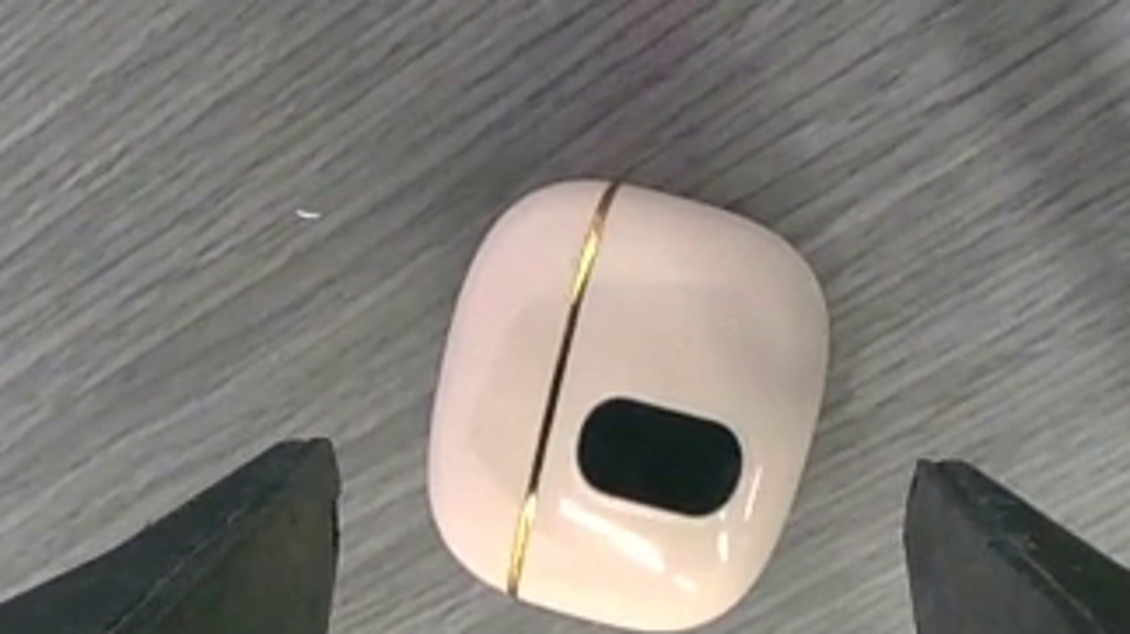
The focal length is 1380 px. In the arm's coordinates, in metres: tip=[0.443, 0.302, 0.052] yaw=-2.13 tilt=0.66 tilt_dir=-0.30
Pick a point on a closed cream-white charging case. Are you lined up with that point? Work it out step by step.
Closed cream-white charging case: at (624, 404)
Spot straight below the gripper: (630, 476)
Error right in the picture ≈ -0.001 m
Error up in the picture ≈ 0.009 m
Picture right, in the arm's axes = (cos(yaw), sin(yaw)) = (cos(-2.13), sin(-2.13)) = (-0.531, -0.848)
Picture up, in the arm's axes = (-sin(yaw), cos(yaw)) = (0.848, -0.531)
Move = error right × picture right + error up × picture up = -0.001 × (-0.531, -0.848) + 0.009 × (0.848, -0.531) = (0.008, -0.004) m
Goal = tip + move = (0.443, 0.302) + (0.008, -0.004) = (0.451, 0.298) m
Length of the move = √(0.008² + (-0.004)²) = 0.009 m
Lined up (within 0.02 m)? 0.009 < 0.02, so yes
